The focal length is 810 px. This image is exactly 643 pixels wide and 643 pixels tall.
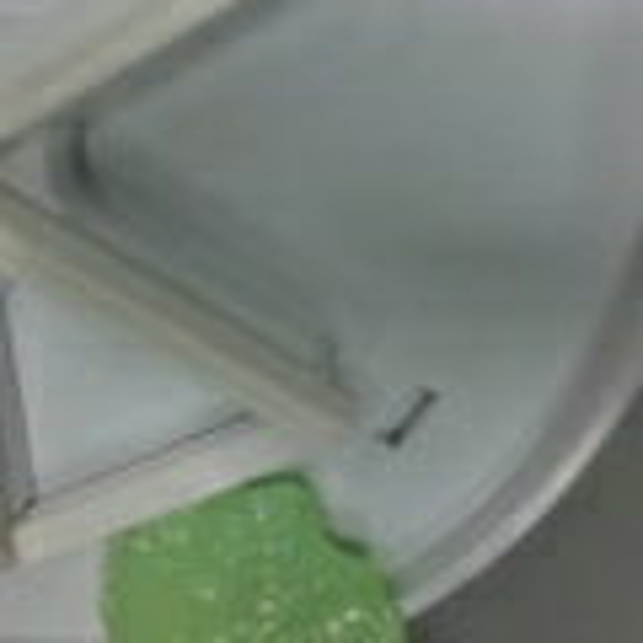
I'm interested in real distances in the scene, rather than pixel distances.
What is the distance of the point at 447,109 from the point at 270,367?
0.054m

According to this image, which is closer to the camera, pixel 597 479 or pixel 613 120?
pixel 613 120

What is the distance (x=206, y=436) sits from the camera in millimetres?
170

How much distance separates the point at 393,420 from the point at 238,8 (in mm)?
85

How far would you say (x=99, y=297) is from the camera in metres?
0.138

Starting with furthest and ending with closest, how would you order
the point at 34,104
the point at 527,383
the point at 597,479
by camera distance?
the point at 597,479 > the point at 527,383 > the point at 34,104

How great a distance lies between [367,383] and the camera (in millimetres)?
164

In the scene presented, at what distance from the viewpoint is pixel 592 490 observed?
21.3 centimetres

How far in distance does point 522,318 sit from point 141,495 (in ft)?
0.286

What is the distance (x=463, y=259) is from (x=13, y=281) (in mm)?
87

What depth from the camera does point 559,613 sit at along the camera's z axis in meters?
0.236

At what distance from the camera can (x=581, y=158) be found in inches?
5.49

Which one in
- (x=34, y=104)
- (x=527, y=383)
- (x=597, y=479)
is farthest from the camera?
(x=597, y=479)

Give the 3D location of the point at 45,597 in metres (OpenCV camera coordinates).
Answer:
(-0.073, 0.060, 0.199)

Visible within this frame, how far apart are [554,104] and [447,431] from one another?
6.8 centimetres

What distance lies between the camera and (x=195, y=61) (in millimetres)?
138

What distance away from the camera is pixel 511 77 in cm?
13.5

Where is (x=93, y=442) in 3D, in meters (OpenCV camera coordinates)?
(-0.055, 0.021, 0.176)

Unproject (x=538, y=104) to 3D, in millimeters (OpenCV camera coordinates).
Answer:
(32, -40, 136)

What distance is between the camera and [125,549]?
0.602 ft

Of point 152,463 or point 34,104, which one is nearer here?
point 34,104

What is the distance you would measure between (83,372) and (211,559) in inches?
2.00

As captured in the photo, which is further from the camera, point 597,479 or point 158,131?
point 597,479
